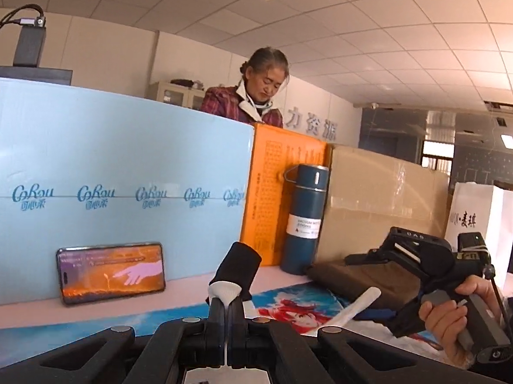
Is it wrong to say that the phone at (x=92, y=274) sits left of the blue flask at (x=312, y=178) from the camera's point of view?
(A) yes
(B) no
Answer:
B
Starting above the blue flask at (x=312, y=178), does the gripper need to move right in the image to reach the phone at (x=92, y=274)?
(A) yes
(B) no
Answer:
B
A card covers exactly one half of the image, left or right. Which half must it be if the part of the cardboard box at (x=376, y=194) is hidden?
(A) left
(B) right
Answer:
B
